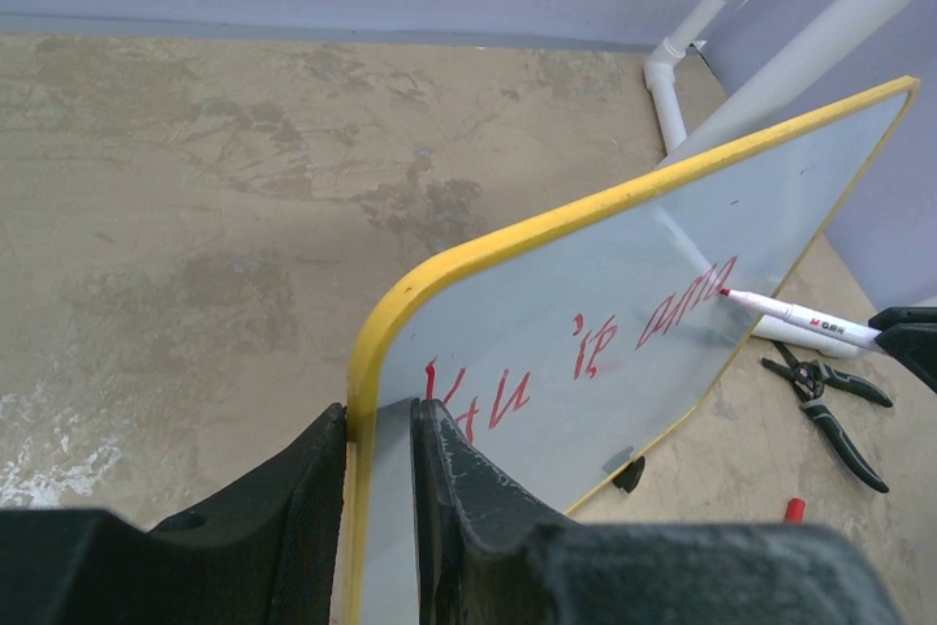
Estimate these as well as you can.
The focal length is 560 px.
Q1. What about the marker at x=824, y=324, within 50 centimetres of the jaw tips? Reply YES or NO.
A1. YES

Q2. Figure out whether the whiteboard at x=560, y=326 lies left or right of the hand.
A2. Right

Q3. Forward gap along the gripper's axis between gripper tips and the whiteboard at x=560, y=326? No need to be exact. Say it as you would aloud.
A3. Four centimetres

